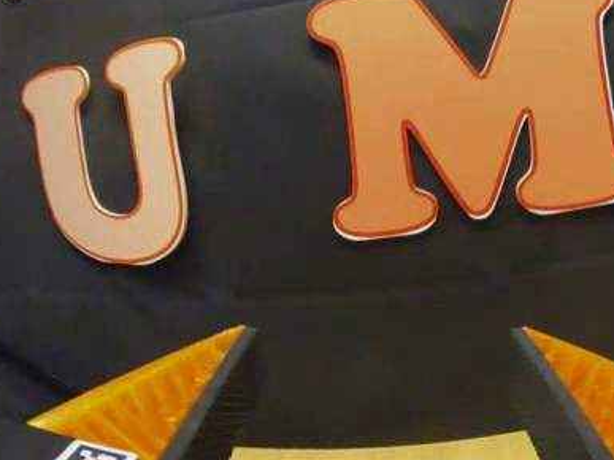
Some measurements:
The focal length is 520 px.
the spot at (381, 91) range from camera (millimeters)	572
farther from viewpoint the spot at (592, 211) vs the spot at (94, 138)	spot at (94, 138)
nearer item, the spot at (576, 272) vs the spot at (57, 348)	spot at (576, 272)
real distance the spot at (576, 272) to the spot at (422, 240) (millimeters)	214
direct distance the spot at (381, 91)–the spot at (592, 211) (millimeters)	322
